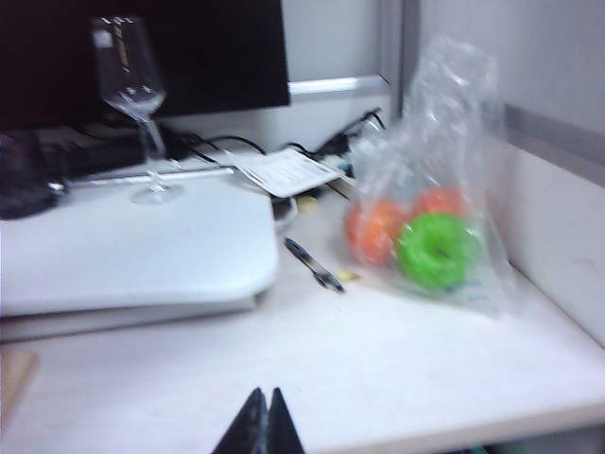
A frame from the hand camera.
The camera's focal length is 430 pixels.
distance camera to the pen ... 50 cm
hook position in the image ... no hook in view
